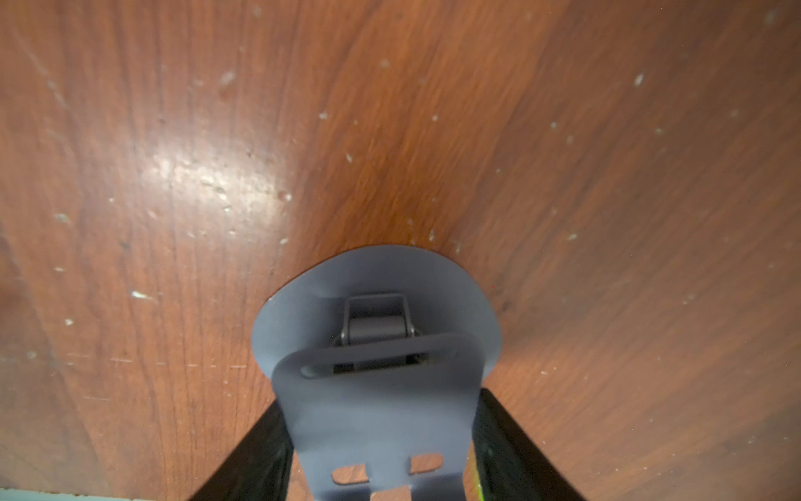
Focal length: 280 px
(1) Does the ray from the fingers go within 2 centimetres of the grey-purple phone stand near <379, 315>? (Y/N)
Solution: N
